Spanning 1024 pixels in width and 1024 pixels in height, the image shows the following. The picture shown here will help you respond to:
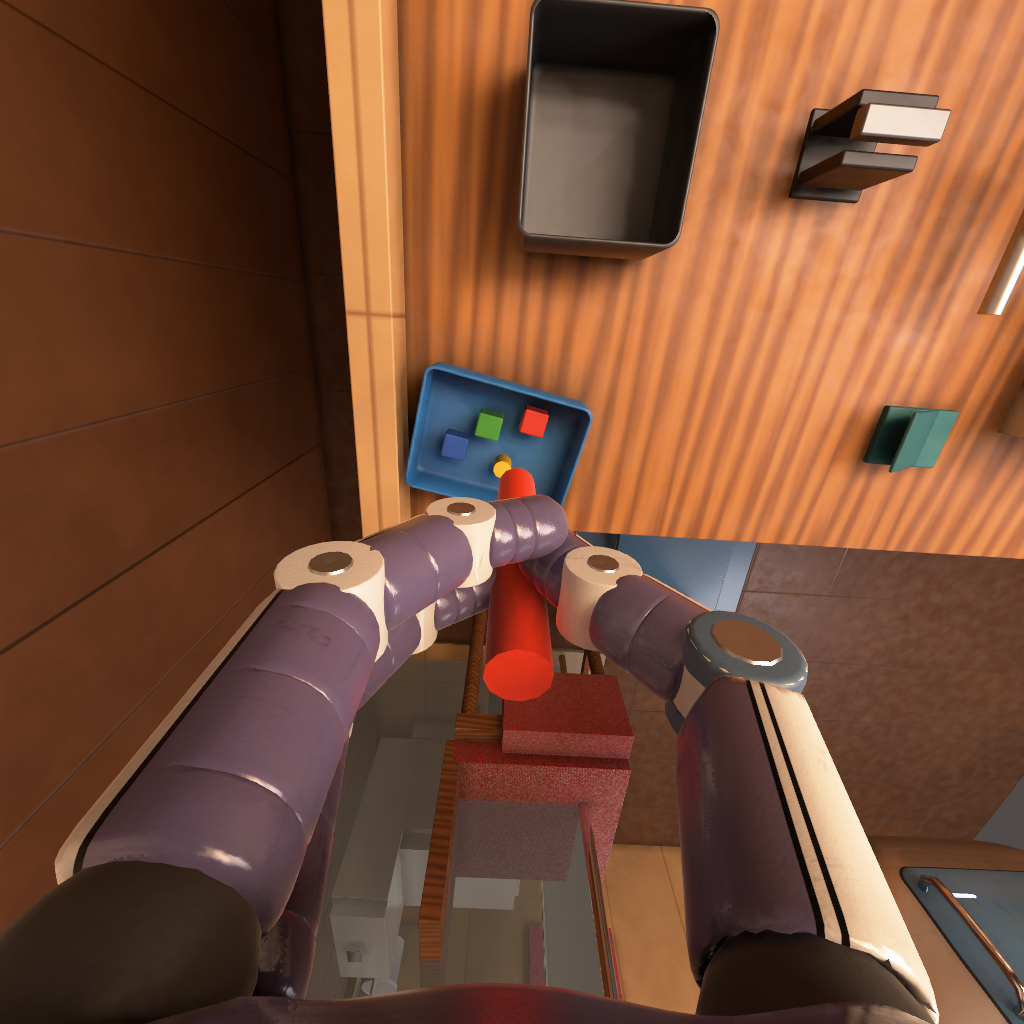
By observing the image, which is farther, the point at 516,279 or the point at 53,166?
the point at 53,166

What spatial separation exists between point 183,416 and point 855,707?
2.413 meters

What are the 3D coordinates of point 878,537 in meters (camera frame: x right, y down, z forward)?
(0.424, 0.029, 0.512)

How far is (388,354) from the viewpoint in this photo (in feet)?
1.265

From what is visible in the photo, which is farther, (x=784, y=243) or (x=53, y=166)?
(x=53, y=166)

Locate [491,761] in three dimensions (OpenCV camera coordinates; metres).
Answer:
(-0.050, 0.607, 1.078)

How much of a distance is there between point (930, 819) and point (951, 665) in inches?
38.21

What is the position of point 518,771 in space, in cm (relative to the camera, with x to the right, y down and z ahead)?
(1.6, 63.6, 108.6)

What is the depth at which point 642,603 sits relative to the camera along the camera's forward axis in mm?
92

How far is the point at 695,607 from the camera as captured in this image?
0.091 meters

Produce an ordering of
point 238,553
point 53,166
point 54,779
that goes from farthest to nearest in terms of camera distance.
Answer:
point 238,553
point 54,779
point 53,166

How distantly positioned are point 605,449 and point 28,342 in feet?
2.221

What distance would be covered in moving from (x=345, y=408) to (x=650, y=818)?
2.226 meters

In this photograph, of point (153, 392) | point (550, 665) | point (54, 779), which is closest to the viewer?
point (550, 665)

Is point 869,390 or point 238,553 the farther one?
point 238,553

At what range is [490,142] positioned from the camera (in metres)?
0.366

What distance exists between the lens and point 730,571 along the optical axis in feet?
4.283

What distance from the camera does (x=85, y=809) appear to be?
2.062ft

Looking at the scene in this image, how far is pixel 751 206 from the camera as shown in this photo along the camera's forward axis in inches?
15.10

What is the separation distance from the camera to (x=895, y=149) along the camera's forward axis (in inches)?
14.46

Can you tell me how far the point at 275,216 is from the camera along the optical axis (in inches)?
40.25

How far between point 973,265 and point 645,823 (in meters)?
2.409

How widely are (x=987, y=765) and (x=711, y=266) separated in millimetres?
2772
